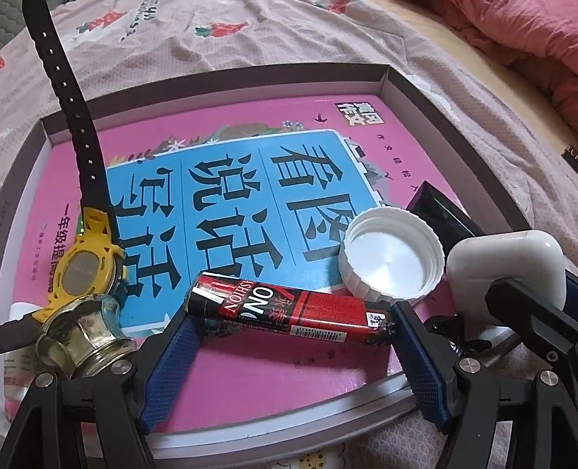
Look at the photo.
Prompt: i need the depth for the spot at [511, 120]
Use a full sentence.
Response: Looking through the camera, the spot at [511, 120] is about 28.1 cm away.

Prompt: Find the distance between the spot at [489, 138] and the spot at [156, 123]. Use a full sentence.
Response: distance from the spot at [489, 138] to the spot at [156, 123] is roughly 31.0 cm

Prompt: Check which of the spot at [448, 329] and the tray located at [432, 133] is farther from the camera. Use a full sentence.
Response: Comparing the spot at [448, 329] with the tray located at [432, 133], the object at greater depth is the tray located at [432, 133].

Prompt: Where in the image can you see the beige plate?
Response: This image doesn't seem to have a beige plate in it.

